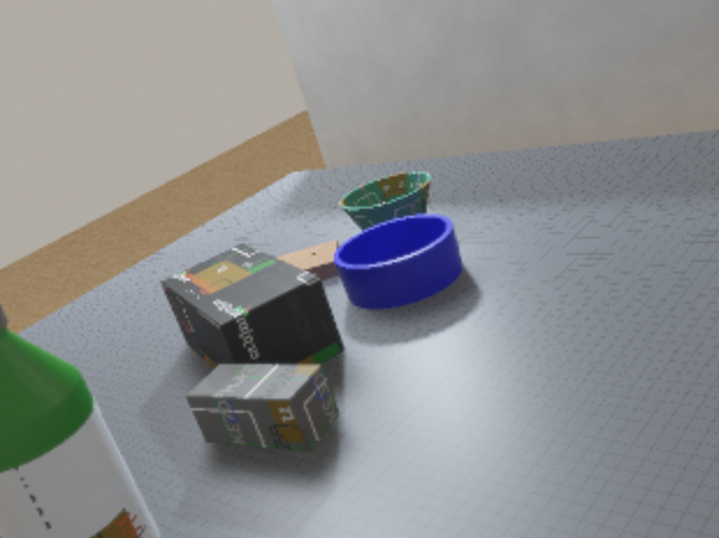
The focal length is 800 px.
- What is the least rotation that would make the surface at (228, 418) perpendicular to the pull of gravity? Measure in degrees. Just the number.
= 90
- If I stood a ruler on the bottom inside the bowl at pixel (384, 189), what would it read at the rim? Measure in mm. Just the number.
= 40
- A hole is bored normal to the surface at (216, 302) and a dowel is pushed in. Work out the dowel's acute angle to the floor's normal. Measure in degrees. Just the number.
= 1
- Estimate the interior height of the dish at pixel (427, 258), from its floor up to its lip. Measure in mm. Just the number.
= 34
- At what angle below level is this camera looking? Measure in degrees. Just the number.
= 21
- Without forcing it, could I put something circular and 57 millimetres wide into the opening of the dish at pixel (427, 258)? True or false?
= true
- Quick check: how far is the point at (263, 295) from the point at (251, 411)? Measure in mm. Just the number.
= 103
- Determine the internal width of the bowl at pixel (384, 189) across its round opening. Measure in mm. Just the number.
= 84
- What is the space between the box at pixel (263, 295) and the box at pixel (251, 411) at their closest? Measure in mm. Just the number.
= 9
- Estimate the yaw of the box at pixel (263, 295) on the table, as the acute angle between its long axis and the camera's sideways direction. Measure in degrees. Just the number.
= 60
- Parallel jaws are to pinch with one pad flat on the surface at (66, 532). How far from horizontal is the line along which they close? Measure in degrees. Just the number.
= 0
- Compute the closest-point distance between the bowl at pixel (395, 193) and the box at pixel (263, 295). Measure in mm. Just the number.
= 109
